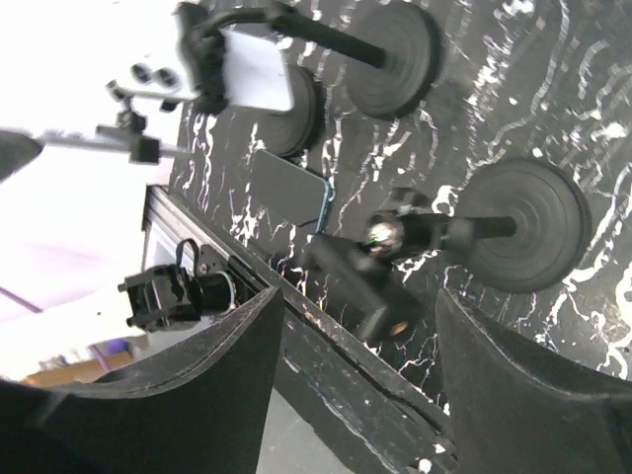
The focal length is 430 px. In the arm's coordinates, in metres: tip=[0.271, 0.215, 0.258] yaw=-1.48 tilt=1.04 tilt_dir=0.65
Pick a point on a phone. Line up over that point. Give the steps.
Phone: at (288, 188)
Where the gripper would land: (570, 257)
Error right in the picture ~ -0.335 m
Error up in the picture ~ 0.070 m
Picture right, in the arm's axes = (cos(yaw), sin(yaw)) = (cos(-1.48), sin(-1.48)) = (0.091, -0.996)
Picture up, in the arm's axes = (-sin(yaw), cos(yaw)) = (0.996, 0.091)
Move = error right * picture right + error up * picture up = -0.335 * (0.091, -0.996) + 0.070 * (0.996, 0.091) = (0.039, 0.340) m
Goal = tip + move = (0.271, 0.215) + (0.039, 0.340) = (0.310, 0.555) m
Distance to move = sqrt(0.039**2 + 0.340**2) = 0.342 m
Lined up to begin with (within 0.02 m)? 0.342 >= 0.02, so no
